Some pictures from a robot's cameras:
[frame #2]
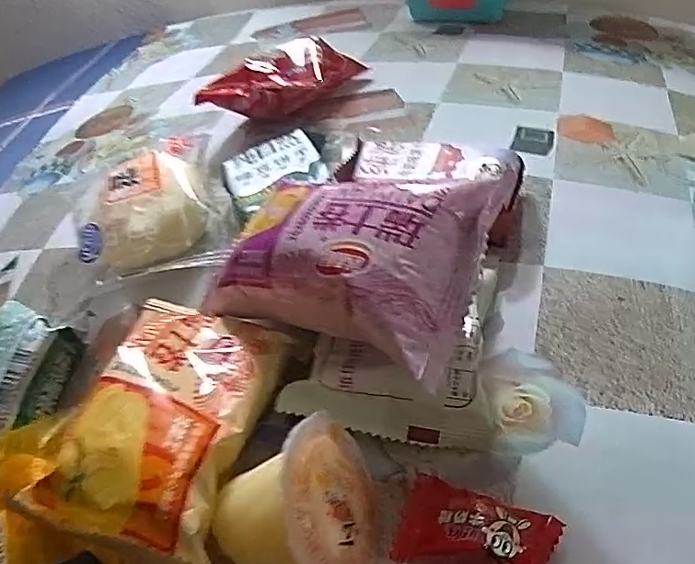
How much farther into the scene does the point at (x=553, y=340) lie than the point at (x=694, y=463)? ~41 millimeters
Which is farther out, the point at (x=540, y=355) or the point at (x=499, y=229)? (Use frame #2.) the point at (x=499, y=229)
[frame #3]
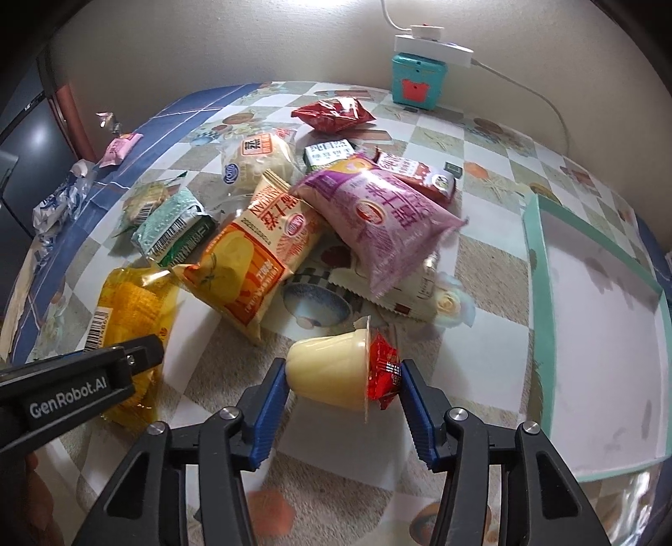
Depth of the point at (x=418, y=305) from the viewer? ~143 millimeters
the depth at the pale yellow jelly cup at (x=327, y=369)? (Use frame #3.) ~98 millimeters
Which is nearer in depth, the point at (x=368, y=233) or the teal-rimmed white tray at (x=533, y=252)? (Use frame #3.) the point at (x=368, y=233)
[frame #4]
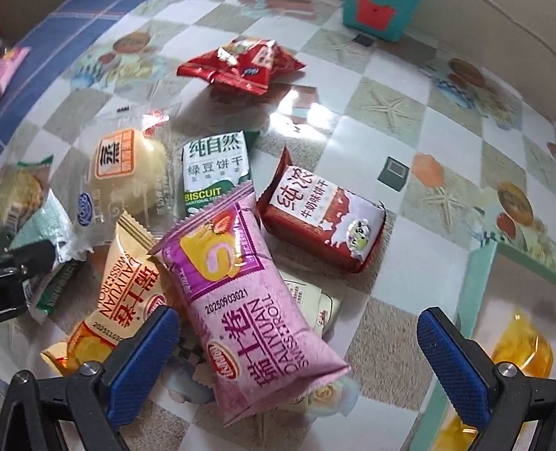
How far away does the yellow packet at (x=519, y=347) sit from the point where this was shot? ~124 millimeters
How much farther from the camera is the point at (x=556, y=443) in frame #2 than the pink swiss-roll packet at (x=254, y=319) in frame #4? 51 millimeters
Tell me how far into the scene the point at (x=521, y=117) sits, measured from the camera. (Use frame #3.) ~283 millimeters
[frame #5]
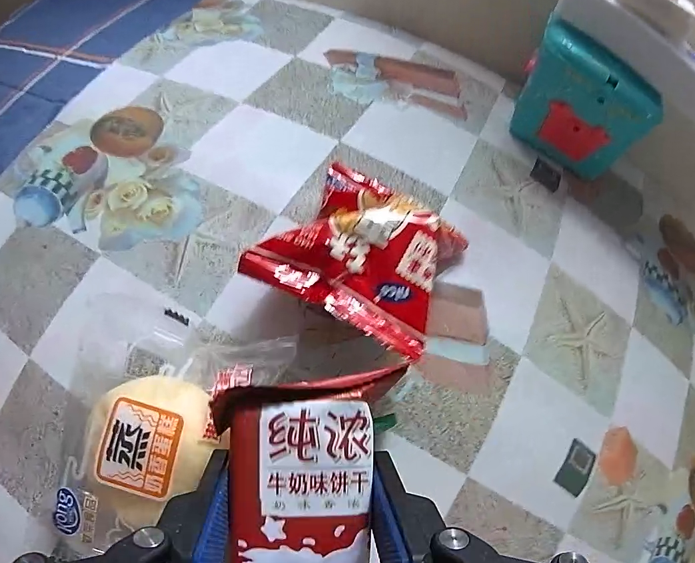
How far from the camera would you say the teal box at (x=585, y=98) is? ~187 millimeters
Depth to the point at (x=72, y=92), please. ~223 millimeters
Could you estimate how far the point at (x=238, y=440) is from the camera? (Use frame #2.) ~151 millimeters
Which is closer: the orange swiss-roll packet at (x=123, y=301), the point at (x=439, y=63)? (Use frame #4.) the orange swiss-roll packet at (x=123, y=301)
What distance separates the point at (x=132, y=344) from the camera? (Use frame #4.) ~80 millimeters
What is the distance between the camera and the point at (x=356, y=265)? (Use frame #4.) ~153 millimeters
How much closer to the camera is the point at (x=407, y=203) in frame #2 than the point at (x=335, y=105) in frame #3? 67 millimeters
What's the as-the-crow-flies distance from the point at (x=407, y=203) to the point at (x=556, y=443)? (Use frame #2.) ~85 millimeters
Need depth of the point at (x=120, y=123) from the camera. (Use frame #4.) ~156 millimeters
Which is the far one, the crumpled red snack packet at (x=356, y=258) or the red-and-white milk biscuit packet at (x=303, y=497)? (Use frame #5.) the crumpled red snack packet
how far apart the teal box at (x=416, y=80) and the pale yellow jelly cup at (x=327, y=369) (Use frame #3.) ~399 millimeters
